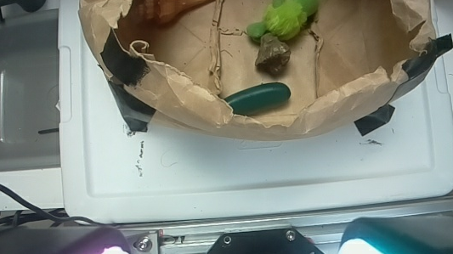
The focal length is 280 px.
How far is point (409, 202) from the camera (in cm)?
28.6
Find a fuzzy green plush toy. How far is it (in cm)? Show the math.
Position in the image: (289, 10)
Opposite edges: (273, 0), (303, 25)
Size in the image = sqrt((303 - 273)^2 + (25 - 0)^2) = 39 px
True size ≈ 3.8 cm
Depth = focal length * true size / size in the image = 280 * 3.8 / 39 = 27.3 cm
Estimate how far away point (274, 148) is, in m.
0.291
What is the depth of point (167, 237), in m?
0.292
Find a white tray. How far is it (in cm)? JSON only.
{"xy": [165, 173], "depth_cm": 29.4}
